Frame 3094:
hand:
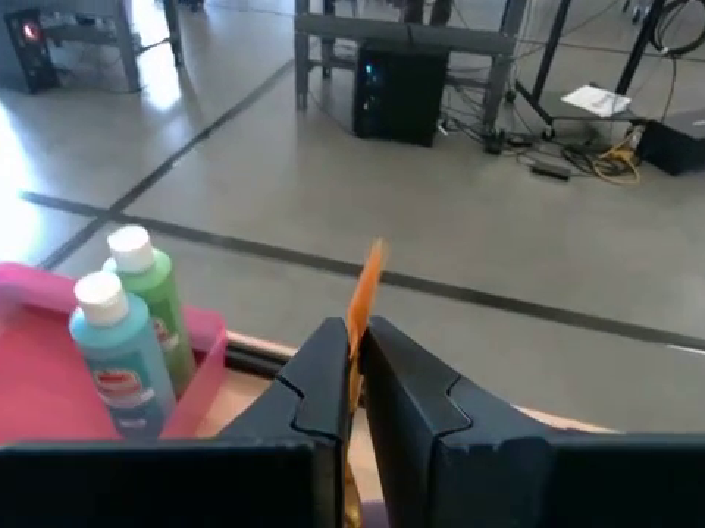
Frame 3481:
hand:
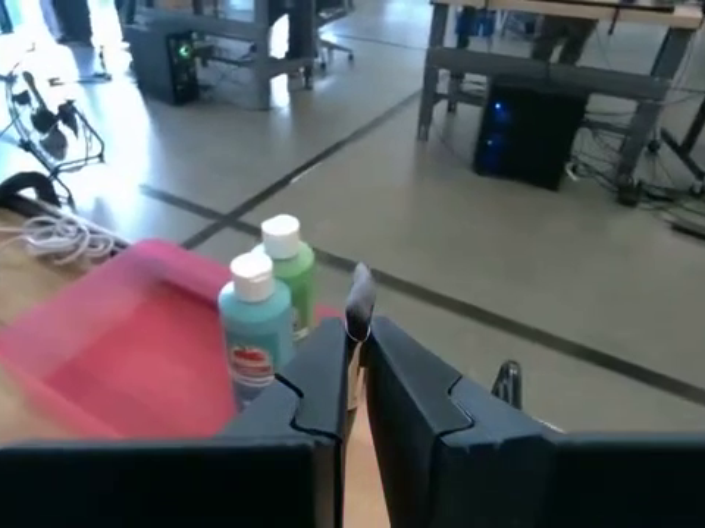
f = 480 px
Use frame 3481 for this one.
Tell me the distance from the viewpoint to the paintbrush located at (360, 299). The depth is 0.10 m.
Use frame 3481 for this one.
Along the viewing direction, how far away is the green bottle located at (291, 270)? About 0.35 m from the camera.
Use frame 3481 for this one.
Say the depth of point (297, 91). Point (297, 91) sits about 3.70 m away.
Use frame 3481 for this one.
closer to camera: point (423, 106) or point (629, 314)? Point (629, 314), by the look of it.
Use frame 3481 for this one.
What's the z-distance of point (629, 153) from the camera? Somewhere near 2.58 m.
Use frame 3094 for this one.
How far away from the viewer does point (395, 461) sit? About 0.08 m from the camera.
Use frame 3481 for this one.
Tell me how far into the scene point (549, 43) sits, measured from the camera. 3.11 m.
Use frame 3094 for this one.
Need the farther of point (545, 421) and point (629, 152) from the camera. Point (629, 152) sits farther back.
